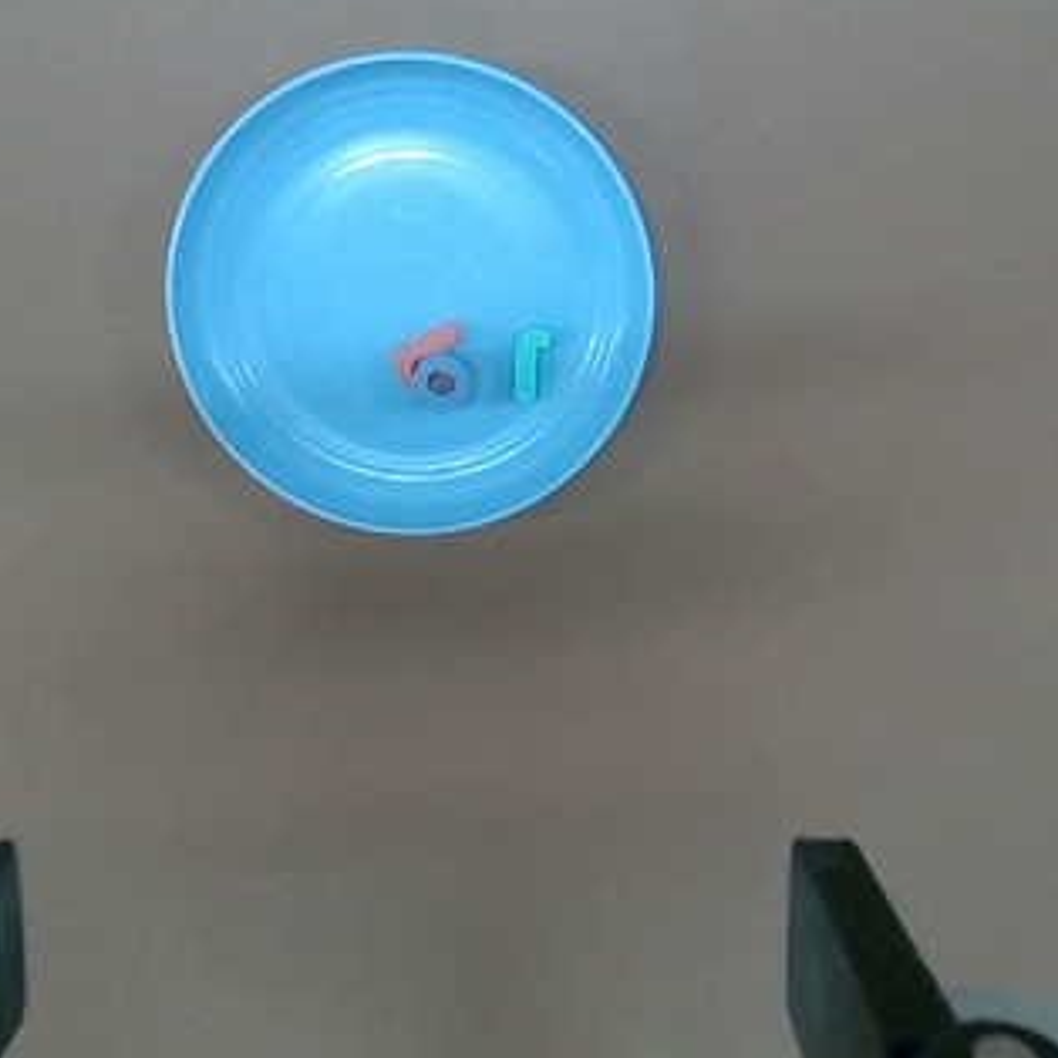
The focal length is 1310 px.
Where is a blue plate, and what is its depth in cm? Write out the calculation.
Location: (409, 261)
Opposite edges: (170, 294), (651, 294)
Size in the image = 651 - 170 = 481 px
True size ≈ 19.5 cm
Depth = focal length · true size / size in the image = 1310 · 19.5 / 481 = 53.1 cm
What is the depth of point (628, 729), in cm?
59.1
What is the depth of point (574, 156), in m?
0.53
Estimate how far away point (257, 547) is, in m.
0.57
